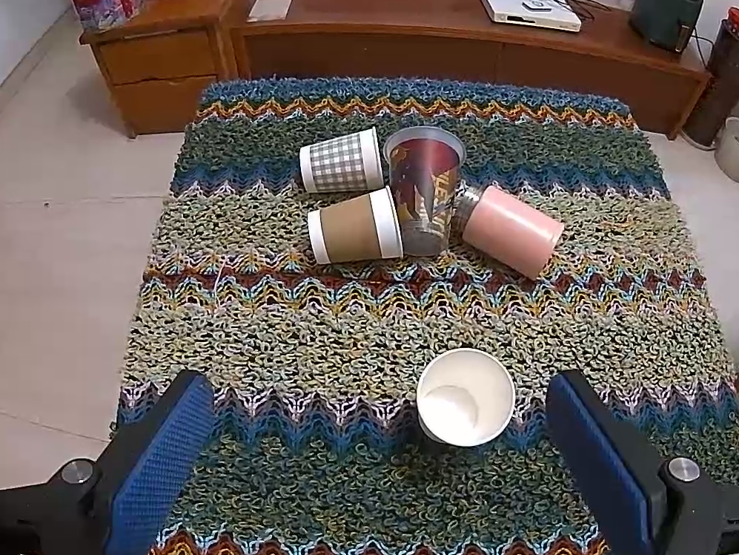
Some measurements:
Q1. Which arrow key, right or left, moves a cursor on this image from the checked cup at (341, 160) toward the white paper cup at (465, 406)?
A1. right

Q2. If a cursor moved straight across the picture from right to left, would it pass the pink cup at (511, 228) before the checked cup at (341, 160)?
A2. yes

